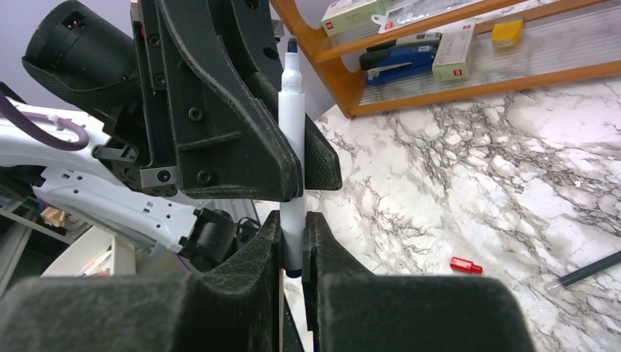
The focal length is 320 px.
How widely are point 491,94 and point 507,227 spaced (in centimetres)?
24.0

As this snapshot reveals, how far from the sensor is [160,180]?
6.14 inches

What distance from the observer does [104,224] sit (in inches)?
27.14

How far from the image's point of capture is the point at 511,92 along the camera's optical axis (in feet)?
1.609

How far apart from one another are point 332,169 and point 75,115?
1.091 feet

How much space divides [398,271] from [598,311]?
200 mm

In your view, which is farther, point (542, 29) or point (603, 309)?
point (542, 29)

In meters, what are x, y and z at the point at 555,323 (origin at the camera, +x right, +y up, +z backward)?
(0.238, -0.142, -0.307)

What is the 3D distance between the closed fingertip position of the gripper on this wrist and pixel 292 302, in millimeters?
374

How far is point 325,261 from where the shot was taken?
0.085 m

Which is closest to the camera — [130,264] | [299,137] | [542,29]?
[299,137]

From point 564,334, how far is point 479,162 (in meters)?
0.229

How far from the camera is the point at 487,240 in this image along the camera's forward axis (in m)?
0.385

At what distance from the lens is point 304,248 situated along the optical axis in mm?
99

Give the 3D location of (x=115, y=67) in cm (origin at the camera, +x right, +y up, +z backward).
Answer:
(-12.3, 6.9, -19.6)

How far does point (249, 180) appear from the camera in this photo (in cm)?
12.1

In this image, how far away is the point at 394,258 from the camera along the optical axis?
0.435 meters

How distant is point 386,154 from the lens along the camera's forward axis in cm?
55.6

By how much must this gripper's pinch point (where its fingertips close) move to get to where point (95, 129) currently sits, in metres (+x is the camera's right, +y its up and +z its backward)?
(-0.204, 0.066, -0.156)

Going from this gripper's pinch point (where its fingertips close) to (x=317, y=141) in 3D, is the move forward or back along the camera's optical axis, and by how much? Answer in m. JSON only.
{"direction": "back", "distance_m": 0.043}

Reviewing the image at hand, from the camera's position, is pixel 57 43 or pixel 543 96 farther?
pixel 543 96

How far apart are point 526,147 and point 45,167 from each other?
626mm

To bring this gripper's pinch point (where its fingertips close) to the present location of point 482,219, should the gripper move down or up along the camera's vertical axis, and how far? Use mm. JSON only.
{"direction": "down", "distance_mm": 34}

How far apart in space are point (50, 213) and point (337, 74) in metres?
2.318

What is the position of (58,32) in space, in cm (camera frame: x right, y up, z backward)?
(-14.7, 8.4, -18.1)

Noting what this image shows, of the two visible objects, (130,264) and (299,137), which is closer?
(299,137)

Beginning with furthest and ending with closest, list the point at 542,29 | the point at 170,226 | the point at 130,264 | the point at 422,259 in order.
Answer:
the point at 130,264, the point at 542,29, the point at 170,226, the point at 422,259
